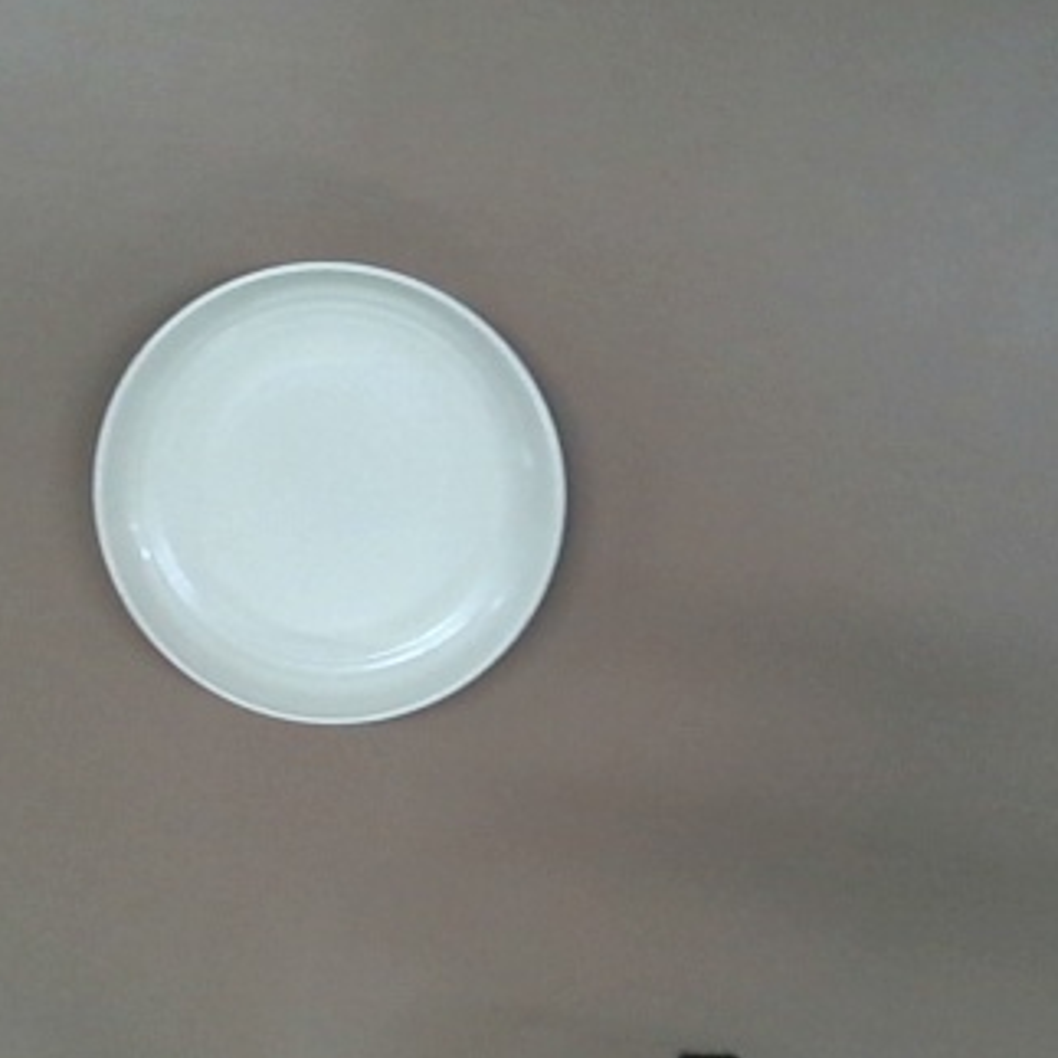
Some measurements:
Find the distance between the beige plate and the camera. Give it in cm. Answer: 55.5 cm.
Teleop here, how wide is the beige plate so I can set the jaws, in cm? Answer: 20.1 cm.
